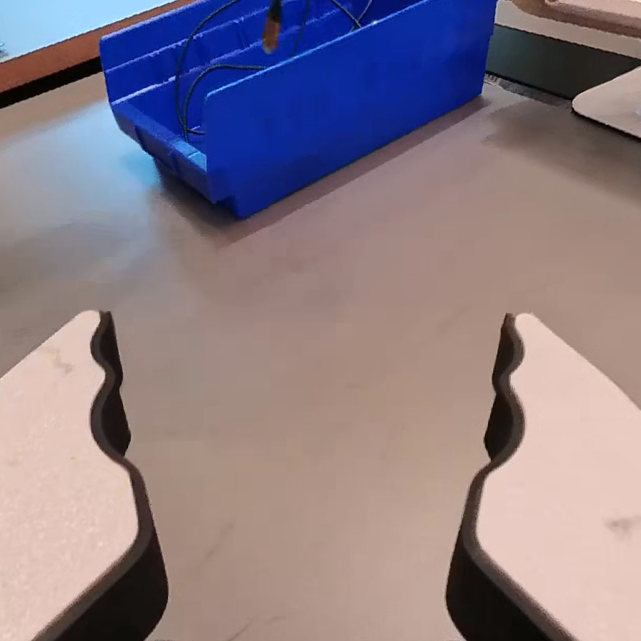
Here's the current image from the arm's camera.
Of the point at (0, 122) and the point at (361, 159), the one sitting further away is the point at (0, 122).
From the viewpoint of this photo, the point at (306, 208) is 45.1 centimetres away.
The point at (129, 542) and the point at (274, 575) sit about 19.1 centimetres from each other.
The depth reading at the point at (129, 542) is 7.0 centimetres.
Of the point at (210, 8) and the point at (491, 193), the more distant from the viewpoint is the point at (210, 8).
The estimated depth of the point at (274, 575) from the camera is 24.2 centimetres.
